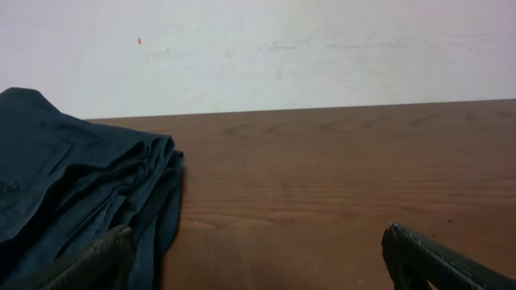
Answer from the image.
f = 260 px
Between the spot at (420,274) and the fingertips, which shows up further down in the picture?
The spot at (420,274)
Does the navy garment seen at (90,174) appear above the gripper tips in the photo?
Yes
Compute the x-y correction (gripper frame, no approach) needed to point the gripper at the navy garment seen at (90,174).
Left: 6.6 inches / down: 2.6 inches
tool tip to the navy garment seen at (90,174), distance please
Approximately 9.2 inches
